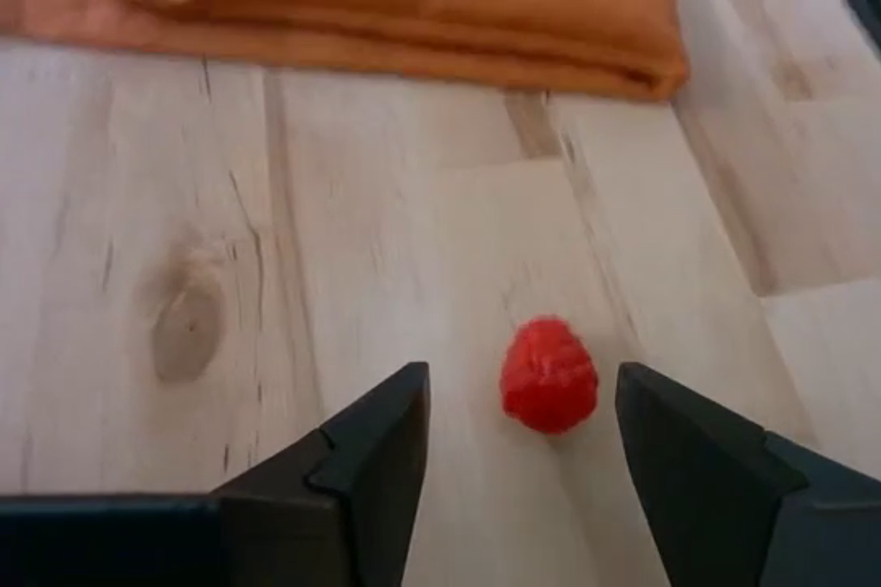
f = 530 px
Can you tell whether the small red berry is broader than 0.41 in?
yes
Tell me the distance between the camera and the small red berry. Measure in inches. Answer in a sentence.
As far as I can tell, the small red berry is 4.7 in from the camera.
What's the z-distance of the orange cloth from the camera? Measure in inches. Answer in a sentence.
Along the camera's viewing axis, the orange cloth is 6.8 in out.
